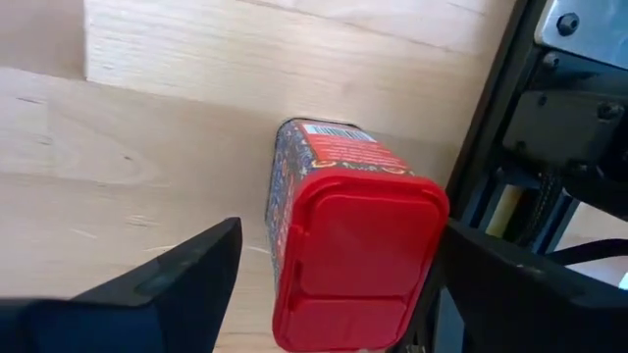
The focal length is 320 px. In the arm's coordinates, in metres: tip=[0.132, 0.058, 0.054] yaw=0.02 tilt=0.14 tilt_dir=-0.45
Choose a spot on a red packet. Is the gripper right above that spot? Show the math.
Red packet: pixel (349, 244)
Going straight down, the gripper lands at: (344, 230)
Offset right in the image ≈ -0.003 m
Offset up in the image ≈ 0.006 m (as if seen from straight overhead; perspective puts the point's pixel below the landing spot)
Image right, in the arm's axes = (cos(yaw), sin(yaw)) = (cos(0.02), sin(0.02)) = (1.000, 0.020)
Image up, in the arm's axes = (-sin(yaw), cos(yaw)) = (-0.020, 1.000)
Move = offset right * image right + offset up * image up = -0.003 * (1.000, 0.020) + 0.006 * (-0.020, 1.000) = (-0.003, 0.006) m
Goal = tip + move = (0.132, 0.058) + (-0.003, 0.006) = (0.129, 0.064) m
Length of the move = sqrt((-0.003)^2 + 0.006^2) = 0.007 m
Lined up (within 0.02 m)? 0.007 < 0.02, so yes
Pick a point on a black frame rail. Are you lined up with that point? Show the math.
Black frame rail: pixel (500, 117)
Going straight down, the gripper lands at: (344, 230)
Offset right in the image ≈ 0.087 m
Offset up in the image ≈ 0.025 m
Image right, in the arm's axes = (cos(yaw), sin(yaw)) = (cos(0.02), sin(0.02)) = (1.000, 0.020)
Image up, in the arm's axes = (-sin(yaw), cos(yaw)) = (-0.020, 1.000)
Move = offset right * image right + offset up * image up = 0.087 * (1.000, 0.020) + 0.025 * (-0.020, 1.000) = (0.086, 0.027) m
Goal = tip + move = (0.132, 0.058) + (0.086, 0.027) = (0.218, 0.085) m
Length of the move = sqrt(0.086^2 + 0.027^2) = 0.090 m
Lined up (within 0.02 m)? 0.090 >= 0.02, so no
